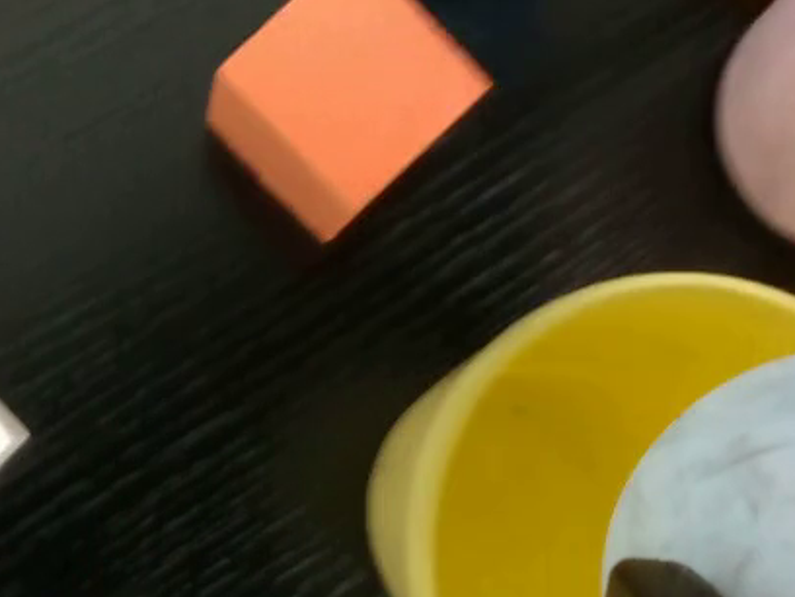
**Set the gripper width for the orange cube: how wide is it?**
5.3 cm.

